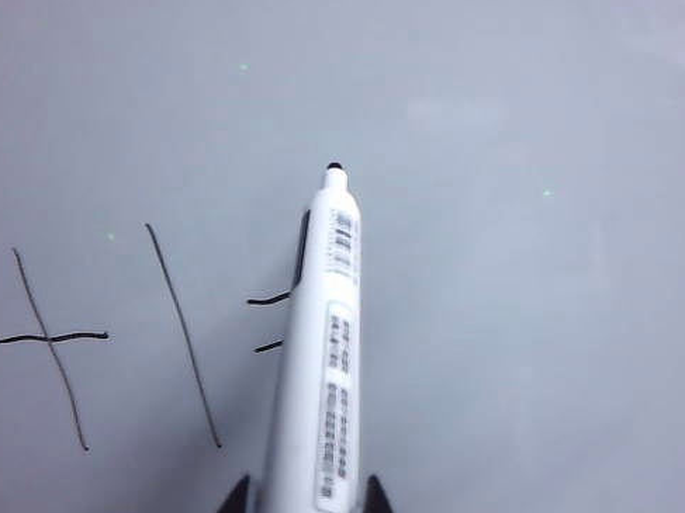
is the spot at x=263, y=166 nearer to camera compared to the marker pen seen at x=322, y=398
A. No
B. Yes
A

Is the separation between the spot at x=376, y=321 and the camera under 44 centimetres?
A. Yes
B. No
A

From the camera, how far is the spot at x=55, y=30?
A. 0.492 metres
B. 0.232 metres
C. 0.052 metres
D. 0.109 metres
B

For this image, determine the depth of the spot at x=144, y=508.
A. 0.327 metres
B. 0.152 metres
A

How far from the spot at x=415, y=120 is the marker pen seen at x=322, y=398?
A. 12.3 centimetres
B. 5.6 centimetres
A

